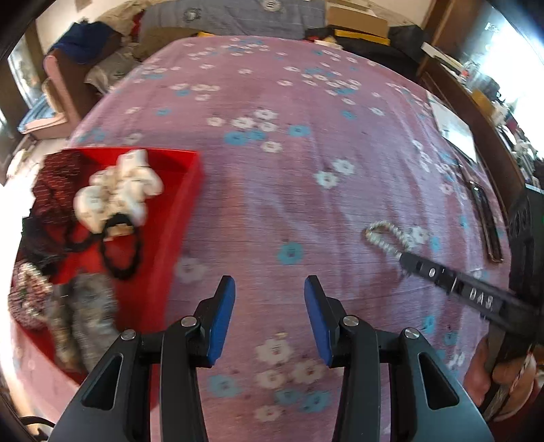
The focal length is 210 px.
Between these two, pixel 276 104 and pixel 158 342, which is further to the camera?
pixel 276 104

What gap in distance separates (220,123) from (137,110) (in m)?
0.154

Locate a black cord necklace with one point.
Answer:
[119,248]

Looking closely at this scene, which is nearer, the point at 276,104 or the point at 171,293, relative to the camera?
the point at 171,293

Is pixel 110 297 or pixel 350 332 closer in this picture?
pixel 350 332

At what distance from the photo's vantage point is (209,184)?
0.655ft

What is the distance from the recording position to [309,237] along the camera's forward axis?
7.45 inches

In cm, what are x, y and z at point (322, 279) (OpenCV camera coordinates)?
(4.5, 4.6, 17.5)

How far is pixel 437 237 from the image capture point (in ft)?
0.676

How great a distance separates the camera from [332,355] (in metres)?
0.063

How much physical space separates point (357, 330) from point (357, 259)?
0.415 ft

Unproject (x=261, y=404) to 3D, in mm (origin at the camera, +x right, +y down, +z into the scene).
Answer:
(-7, 147, 127)

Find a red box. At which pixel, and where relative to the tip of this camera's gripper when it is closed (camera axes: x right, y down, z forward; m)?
(177, 217), offset (-0.073, -0.042, 0.022)

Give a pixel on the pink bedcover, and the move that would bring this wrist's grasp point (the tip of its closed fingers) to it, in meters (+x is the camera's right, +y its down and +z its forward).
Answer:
[272, 169], offset (0.002, -0.095, 0.084)

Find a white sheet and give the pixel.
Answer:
[456,131]

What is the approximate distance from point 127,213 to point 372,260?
22.9 cm

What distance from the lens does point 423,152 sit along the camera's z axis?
10.56 inches

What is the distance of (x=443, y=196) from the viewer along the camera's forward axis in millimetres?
236

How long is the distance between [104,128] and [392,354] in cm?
40.3

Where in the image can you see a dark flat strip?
(486,221)

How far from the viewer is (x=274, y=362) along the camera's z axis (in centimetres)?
14.4

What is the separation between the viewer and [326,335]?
72mm
